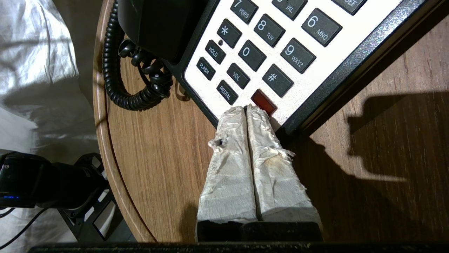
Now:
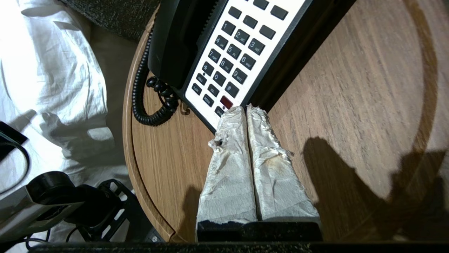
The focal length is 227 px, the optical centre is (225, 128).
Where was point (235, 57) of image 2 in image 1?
[292, 18]
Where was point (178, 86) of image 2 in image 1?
[172, 59]
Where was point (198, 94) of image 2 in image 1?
[209, 78]
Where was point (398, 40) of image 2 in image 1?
out of view
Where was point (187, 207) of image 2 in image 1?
[186, 232]
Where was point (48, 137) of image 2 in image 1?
[2, 105]
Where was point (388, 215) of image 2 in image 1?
out of view
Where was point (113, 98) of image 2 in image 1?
[84, 57]
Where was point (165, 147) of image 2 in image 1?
[153, 143]
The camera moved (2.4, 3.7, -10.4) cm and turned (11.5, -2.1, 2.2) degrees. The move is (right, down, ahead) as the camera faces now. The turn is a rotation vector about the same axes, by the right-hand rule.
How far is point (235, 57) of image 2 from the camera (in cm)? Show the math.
Same point in image 1: (292, 18)
Lens distortion: small
With the camera's turn undone = (292, 18) rotated by (-11.5, 2.1, -2.2) degrees = (293, 67)
Shift in x = 293 - 235 = 58 px
Pixels from centre = 293 - 225 = 68 px
Depth = (focal length * move right - pixels from centre * move ahead) / shift = (227 * 2.4 - 68 * (-10.4)) / 58 = (544.8 - (-707.2)) / 58 = 1252 / 58 = 21.6 cm
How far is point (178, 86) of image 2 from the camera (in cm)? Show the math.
Same point in image 1: (172, 59)
Lens distortion: small
With the camera's turn undone = (172, 59) rotated by (-11.5, 2.1, -2.2) degrees = (181, 109)
Shift in y = 109 - 86 = 23 px
Pixels from centre = 109 - 128 = -19 px
Depth = (focal length * move down - pixels from centre * move ahead) / shift = (227 * 3.7 - (-19) * (-10.4)) / 23 = (839.9 - 197.6) / 23 = 642.3 / 23 = 27.9 cm
